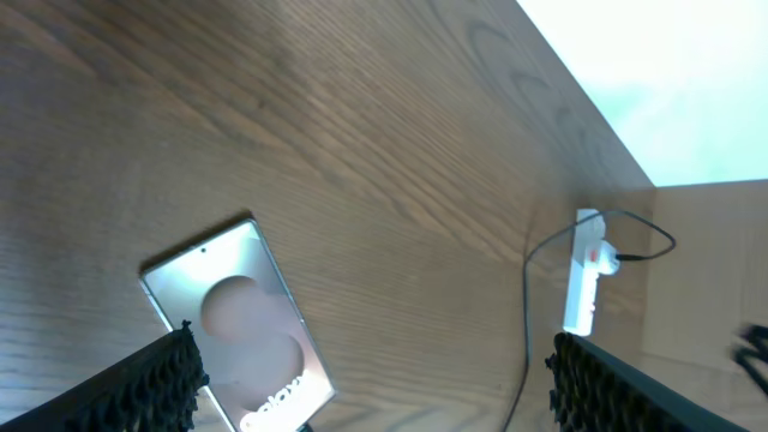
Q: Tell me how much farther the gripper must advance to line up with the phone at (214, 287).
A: Roughly 13.7 cm.
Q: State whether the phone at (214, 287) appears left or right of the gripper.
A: Left.
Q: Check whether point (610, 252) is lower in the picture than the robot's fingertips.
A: No.
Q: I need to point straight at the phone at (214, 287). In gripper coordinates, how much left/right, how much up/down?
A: Left 11.2 cm; down 8.1 cm.
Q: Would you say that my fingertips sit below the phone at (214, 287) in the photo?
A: Yes.
